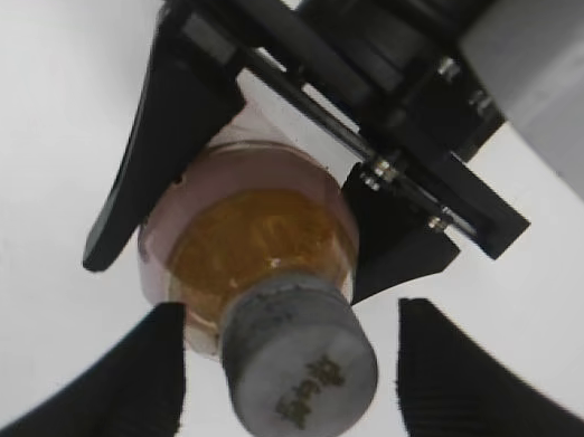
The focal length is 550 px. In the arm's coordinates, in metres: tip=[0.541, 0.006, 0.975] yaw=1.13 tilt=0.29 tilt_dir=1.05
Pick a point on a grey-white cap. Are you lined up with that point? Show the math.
Grey-white cap: at (299, 359)
Where the gripper would land: (296, 345)
Offset right in the picture ≈ -0.006 m
Offset up in the picture ≈ 0.013 m (measured in the arm's xy plane; from this camera angle, the point appears below the landing spot)
Picture right, in the arm's axes = (cos(yaw), sin(yaw)) = (cos(1.13), sin(1.13)) = (0.427, 0.904)
Picture up, in the arm's axes = (-sin(yaw), cos(yaw)) = (-0.904, 0.427)
Move = offset right × picture right + offset up × picture up = -0.006 × (0.427, 0.904) + 0.013 × (-0.904, 0.427) = (-0.014, 0.000) m
Target = tip + move = (0.541, 0.006) + (-0.014, 0.000) = (0.527, 0.006) m
Length of the move = √((-0.014)² + 0.000²) = 0.014 m
Lined up (within 0.02 m)? 0.014 < 0.02, so yes
